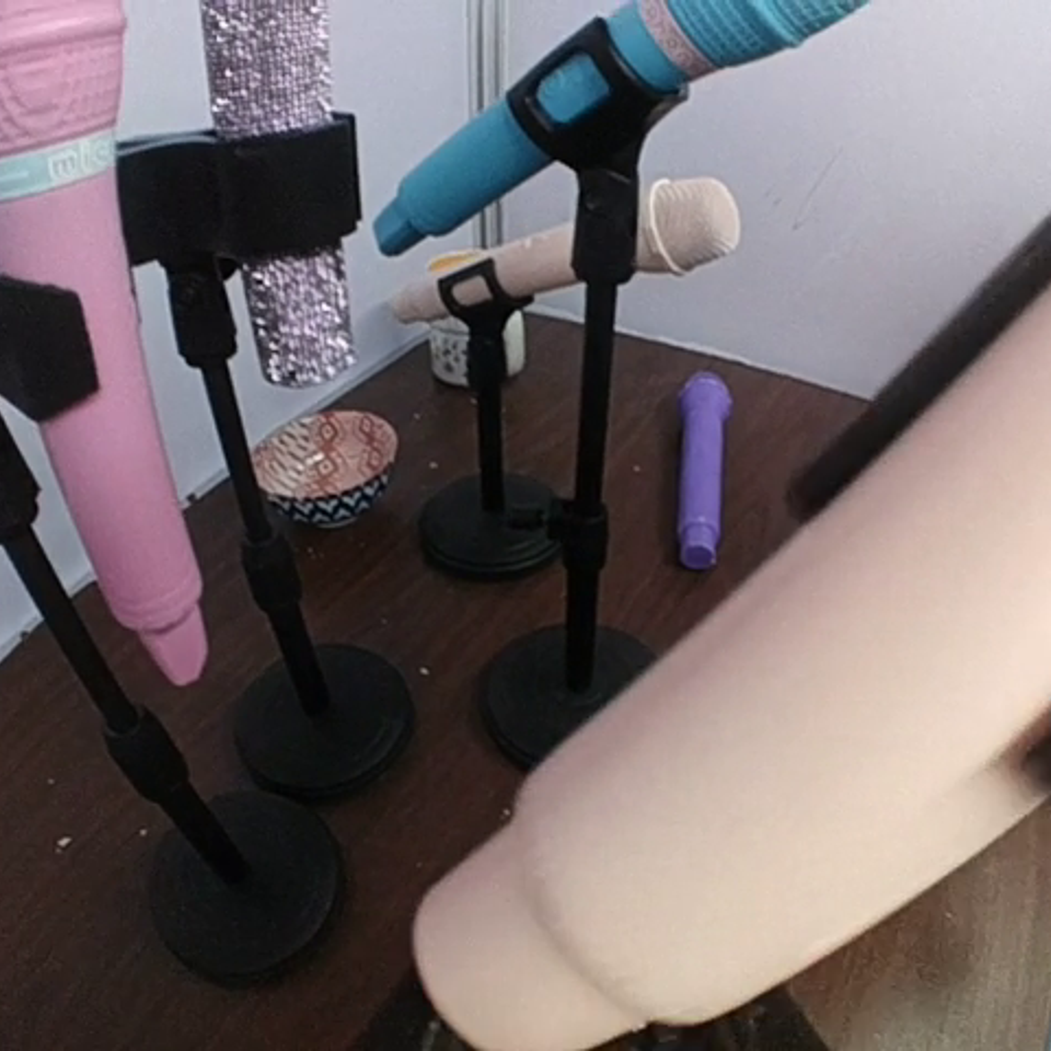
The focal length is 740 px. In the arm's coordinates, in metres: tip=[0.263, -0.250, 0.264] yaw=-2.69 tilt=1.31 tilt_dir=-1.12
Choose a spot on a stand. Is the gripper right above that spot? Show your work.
Stand: at (248, 876)
Going straight down, the gripper lands at: (590, 930)
Gap right in the image ≈ -0.168 m
Gap up in the image ≈ 0.101 m
Image right, in the arm's axes = (cos(yaw), sin(yaw)) = (cos(-2.69), sin(-2.69)) = (-0.900, -0.436)
Image up, in the arm's axes = (-sin(yaw), cos(yaw)) = (0.436, -0.900)
Move = gap right × image right + gap up × image up = -0.168 × (-0.900, -0.436) + 0.101 × (0.436, -0.900) = (0.195, -0.018) m
New position = tip + move = (0.263, -0.250) + (0.195, -0.018) = (0.458, -0.268) m
Length of the move = √(0.195² + (-0.018)²) = 0.196 m
Lined up (within 0.02 m)? 0.196 ≥ 0.02, so no
